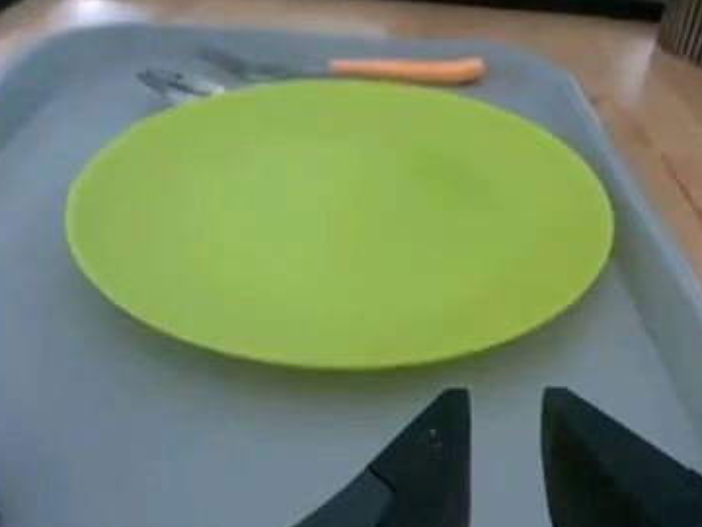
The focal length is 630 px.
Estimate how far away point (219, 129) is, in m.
0.334
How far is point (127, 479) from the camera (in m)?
0.195
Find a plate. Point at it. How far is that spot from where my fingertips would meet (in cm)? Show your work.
Where the fingertips would meet: at (505, 428), depth ≈ 11.0 cm
Plate: at (328, 223), depth ≈ 29.2 cm
Forward = object depth − fingertip depth = 29.2 − 11.0 = 18.2 cm
Right of the fingertips ≈ -6.5 cm
Down from the fingertips ≈ -6.3 cm
Total distance = √(forward² + right² + down²) = √(18.2² + (-6.5)² + (-6.3)²) = 20.3 cm
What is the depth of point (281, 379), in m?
0.231
